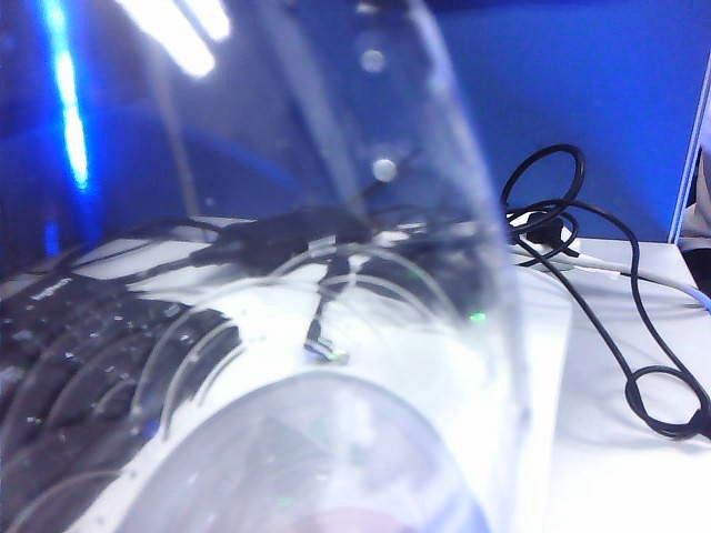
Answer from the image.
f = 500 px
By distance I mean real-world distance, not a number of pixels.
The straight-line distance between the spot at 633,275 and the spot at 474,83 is 23.6 centimetres.
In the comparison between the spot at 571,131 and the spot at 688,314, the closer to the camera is the spot at 688,314.
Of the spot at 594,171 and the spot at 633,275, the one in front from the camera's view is the spot at 633,275.
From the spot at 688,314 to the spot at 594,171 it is 15.1 centimetres.
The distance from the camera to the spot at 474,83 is 47.4 centimetres.
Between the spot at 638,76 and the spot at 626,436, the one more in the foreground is the spot at 626,436.
